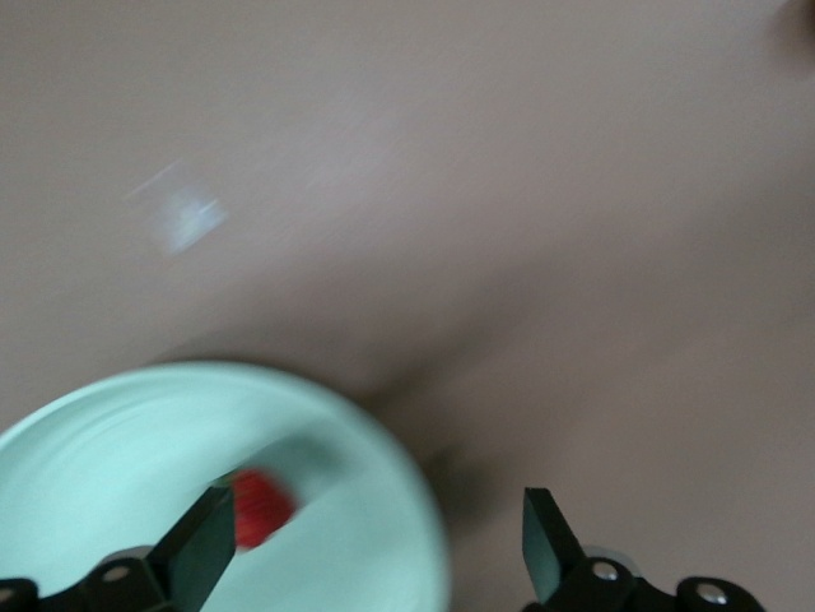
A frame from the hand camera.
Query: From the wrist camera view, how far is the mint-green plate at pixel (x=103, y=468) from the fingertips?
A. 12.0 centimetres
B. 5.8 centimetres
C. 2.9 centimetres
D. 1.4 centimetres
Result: A
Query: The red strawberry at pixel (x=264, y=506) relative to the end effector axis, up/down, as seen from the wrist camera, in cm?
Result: 1.7 centimetres down
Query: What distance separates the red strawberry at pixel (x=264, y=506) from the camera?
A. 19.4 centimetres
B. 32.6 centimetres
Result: A
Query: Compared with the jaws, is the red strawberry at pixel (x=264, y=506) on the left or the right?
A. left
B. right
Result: A
